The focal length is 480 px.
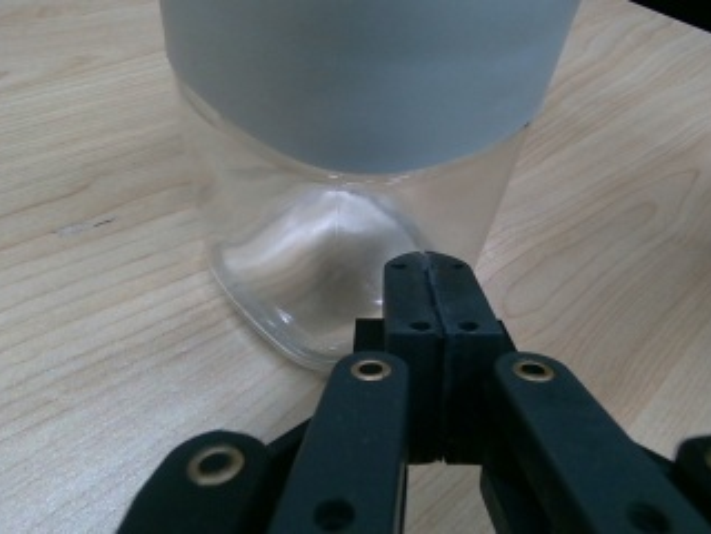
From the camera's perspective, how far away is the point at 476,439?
8.6cm

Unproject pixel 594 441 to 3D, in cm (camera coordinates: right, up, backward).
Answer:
(3.0, -2.2, -5.8)

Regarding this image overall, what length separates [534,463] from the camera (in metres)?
0.060

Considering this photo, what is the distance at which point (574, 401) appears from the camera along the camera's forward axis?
66mm

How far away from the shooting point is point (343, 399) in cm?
6.9

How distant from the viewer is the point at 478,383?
8.5 cm

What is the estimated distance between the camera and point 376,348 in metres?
0.097

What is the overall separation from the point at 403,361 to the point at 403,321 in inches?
0.50

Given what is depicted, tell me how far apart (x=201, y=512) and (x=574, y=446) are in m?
0.044

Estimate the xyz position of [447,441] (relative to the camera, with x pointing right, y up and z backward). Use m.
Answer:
(0.017, -0.031, -0.086)

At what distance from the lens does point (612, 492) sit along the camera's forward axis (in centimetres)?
5.0

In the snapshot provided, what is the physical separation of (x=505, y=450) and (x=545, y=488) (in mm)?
17

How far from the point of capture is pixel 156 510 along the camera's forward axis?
0.052m

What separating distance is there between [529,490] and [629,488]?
1.9 cm

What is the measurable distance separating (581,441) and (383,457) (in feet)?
0.081

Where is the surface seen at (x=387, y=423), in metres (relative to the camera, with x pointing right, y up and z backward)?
(0.004, -0.021, -0.063)

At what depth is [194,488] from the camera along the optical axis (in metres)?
0.055
